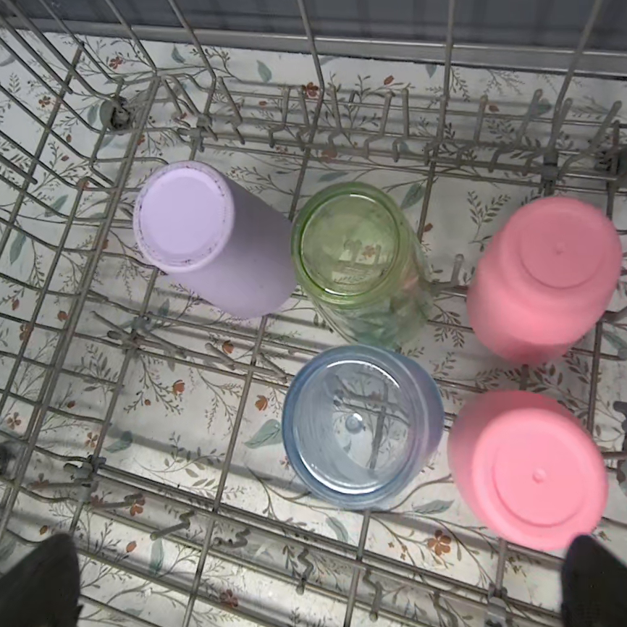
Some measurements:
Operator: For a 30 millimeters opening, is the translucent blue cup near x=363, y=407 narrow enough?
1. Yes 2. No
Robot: 2
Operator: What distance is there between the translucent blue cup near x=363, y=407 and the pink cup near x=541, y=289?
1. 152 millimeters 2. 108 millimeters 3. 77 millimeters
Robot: 2
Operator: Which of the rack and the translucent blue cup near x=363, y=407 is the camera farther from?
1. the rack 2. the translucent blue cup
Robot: 1
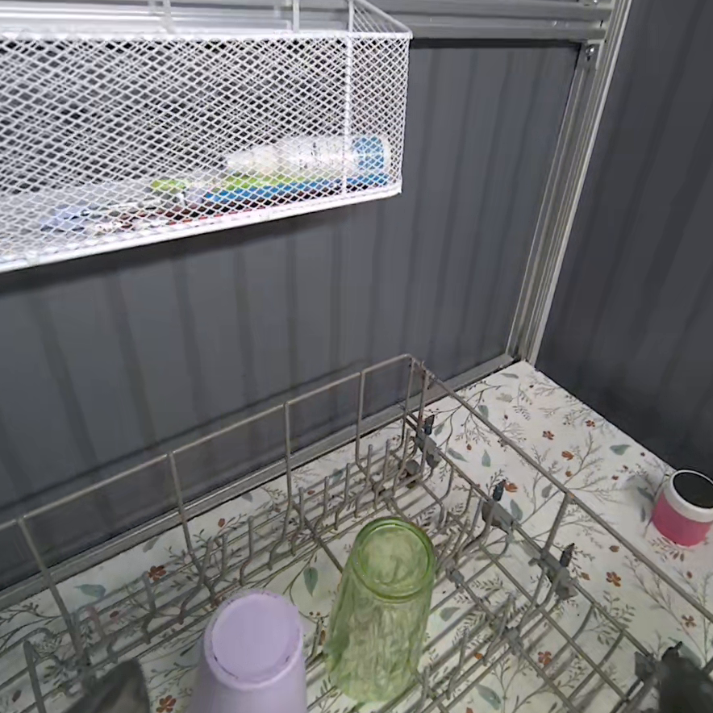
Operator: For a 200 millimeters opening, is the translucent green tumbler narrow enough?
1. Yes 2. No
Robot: 1
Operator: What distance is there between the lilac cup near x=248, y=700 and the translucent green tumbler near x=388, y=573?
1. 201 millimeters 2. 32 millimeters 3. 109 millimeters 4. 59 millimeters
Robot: 3
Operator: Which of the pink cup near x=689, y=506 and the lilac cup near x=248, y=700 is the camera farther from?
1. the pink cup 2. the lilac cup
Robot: 1
